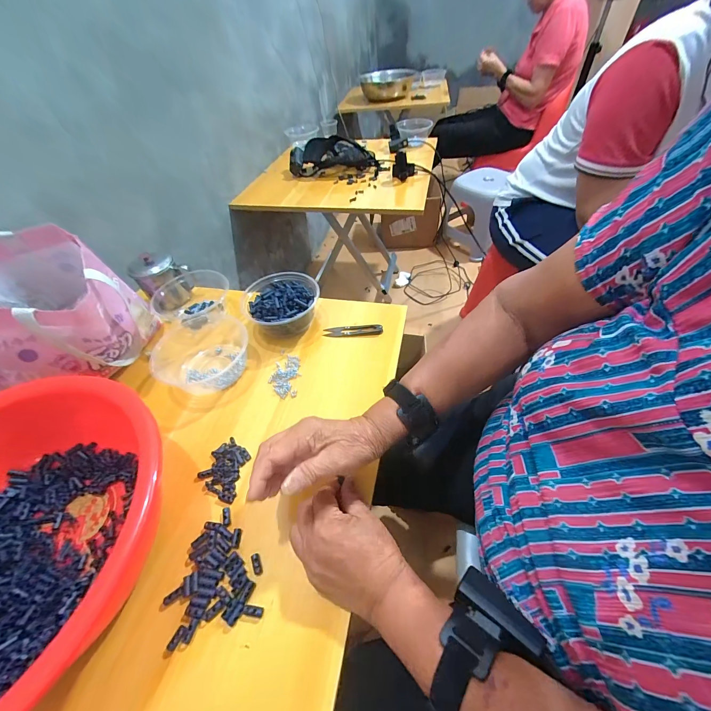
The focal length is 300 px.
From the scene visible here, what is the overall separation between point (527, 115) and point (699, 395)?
5.073ft

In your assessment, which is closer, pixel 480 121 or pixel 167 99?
pixel 167 99

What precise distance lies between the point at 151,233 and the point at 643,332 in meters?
0.846

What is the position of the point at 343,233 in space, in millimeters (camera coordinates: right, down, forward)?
(-42, -425, 1044)

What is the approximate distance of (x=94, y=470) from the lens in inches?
15.21

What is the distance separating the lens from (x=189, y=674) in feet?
0.883

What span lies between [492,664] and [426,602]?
5.5cm

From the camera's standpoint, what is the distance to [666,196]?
18.2cm

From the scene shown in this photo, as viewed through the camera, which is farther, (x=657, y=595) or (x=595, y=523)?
(x=595, y=523)

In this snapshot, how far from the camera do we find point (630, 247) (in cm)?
20.1

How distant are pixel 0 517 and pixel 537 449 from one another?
57.7 centimetres

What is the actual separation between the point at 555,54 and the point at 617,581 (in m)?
1.644

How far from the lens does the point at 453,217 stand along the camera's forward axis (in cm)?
145.5

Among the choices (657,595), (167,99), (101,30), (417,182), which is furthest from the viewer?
(417,182)

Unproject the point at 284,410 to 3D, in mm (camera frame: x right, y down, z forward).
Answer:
(-104, 81, 439)

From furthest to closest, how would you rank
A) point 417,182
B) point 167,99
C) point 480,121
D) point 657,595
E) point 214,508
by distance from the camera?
point 480,121, point 417,182, point 167,99, point 214,508, point 657,595

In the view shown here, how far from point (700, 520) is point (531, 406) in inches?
4.33

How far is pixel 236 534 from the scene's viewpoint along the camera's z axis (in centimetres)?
33.6

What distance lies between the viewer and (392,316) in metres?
0.530

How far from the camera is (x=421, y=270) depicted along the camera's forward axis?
4.452 ft

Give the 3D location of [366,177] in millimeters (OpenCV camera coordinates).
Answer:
(33, -535, 900)

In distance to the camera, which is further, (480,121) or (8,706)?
(480,121)

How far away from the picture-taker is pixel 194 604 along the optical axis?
298 mm
